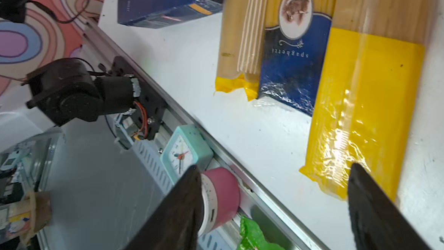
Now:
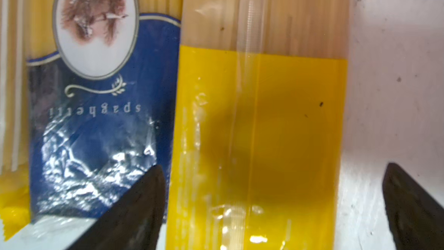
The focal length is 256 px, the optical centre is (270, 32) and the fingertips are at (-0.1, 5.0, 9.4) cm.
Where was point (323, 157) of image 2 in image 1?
[400, 95]
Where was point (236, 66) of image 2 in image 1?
[356, 39]
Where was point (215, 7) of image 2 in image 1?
[349, 10]
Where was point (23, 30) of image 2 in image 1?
[265, 15]
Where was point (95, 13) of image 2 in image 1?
[294, 10]
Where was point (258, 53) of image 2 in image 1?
[368, 34]
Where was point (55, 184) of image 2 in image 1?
[268, 83]
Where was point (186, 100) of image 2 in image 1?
[330, 53]
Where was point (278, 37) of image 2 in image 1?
[380, 27]
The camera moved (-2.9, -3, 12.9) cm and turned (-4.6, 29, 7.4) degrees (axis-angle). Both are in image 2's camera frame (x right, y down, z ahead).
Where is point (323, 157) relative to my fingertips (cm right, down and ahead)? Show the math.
Match in image 1: (400, 95)
Lens distortion: small
Without the rotation = (400, 95) rotated by (4.6, -29, -7.4) degrees = (265, 60)
Disparity in y = 60 − 157 = -97 px
Pixels from centre = 60 − 32 = 28 px
Depth = (focal length × move down − pixels from centre × move ahead) ÷ disparity = (256 × (-3) − 28 × 12.9) ÷ (-97) = (-768 − 361.2) ÷ (-97) = -1129.2 ÷ (-97) = 11.6 cm
Right of the camera ≈ 2.4 cm
Down from the camera ≈ 5.3 cm
Offset = (right, down, depth) − fingertips = (2.4, 5.3, 11.6) − (-0.1, 5.0, 9.4) = (2.5, 0.3, 2.2) cm
Between the fingers? no
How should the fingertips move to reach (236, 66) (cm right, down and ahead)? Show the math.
Match in image 1: (356, 39)
Lens distortion: small
Without the rotation = (356, 39) rotated by (4.6, -29, -7.4) degrees = (222, 16)
Disparity in y = 16 − 66 = -50 px
Pixels from centre = 16 − 32 = -16 px
Depth = (focal length × move down − pixels from centre × move ahead) ÷ disparity = (256 × (-3) − (-16) × 12.9) ÷ (-50) = (-768 − (-206.4)) ÷ (-50) = -561.6 ÷ (-50) = 11.2 cm
Right of the camera = (x − centre x) × depth ÷ focal length = (236 − 270) × 11.2 ÷ 256 = -1.5 cm
Down from the camera = (y − centre y) × depth ÷ focal length = (66 − 32) × 11.2 ÷ 256 = 1.5 cm
Offset = (right, down, depth) − fingertips = (-1.5, 1.5, 11.2) − (-0.1, 5.0, 9.4) = (-1.4, -3.5, 1.8) cm
Between the fingers? no
